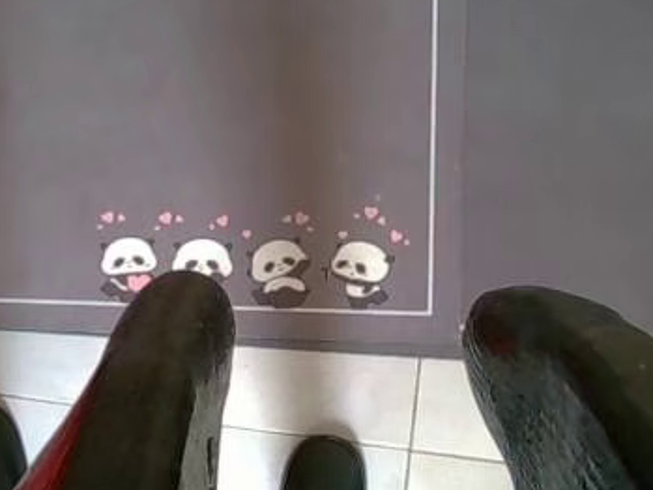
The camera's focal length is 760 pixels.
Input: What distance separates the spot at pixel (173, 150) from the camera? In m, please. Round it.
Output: 0.66 m, roughly.
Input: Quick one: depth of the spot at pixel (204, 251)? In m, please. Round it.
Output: It's roughly 0.65 m from the lens.
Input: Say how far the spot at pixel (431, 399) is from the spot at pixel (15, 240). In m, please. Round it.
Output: Around 0.39 m.
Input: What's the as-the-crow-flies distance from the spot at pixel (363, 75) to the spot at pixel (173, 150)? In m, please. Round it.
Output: My estimate is 0.18 m.
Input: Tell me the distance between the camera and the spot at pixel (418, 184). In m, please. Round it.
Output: 0.65 m from the camera.
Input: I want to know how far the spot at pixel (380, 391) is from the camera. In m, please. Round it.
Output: Looks like 0.64 m.
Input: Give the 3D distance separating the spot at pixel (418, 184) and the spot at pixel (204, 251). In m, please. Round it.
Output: Close to 0.19 m.
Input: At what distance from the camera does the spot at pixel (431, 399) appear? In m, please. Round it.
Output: I'd estimate 0.63 m.
